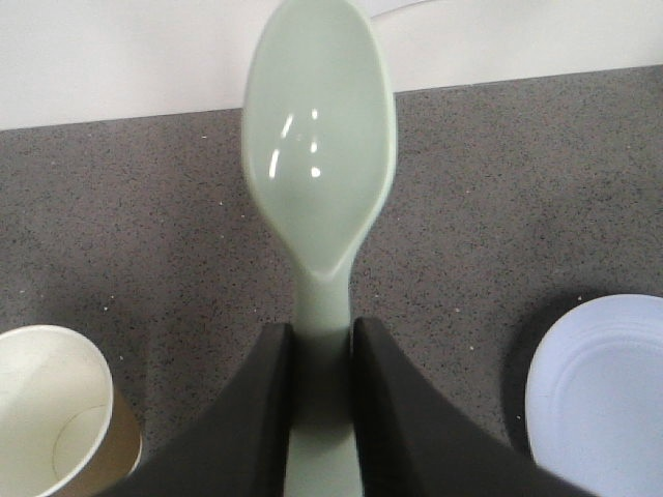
How far does the camera sit from the surface at [76, 314]? (Unit: inches) Tell me briefly.

Somewhere near 16.1 in.

How far is the surface at [103, 374] from me, looking through this camera? (Unit: inches) Tell me briefly.

Somewhere near 10.5 in.

the surface at [317, 315] or the surface at [430, 88] nearer to camera
Tell me briefly.

The surface at [317, 315] is nearer the lens.

Of the surface at [235, 156] and the surface at [387, 137], which has the smaller depth? Tell me briefly.

The surface at [387, 137], it seems.

If I'm looking through this camera, how far away is the surface at [427, 426]? (Unit: inches) Tell me briefly.

Roughly 3.0 in.

Give the 3D distance separating the surface at [103, 374] and the surface at [427, 426]. (Unit: inches) Tell me briefly.

It comes to 9.3 in.

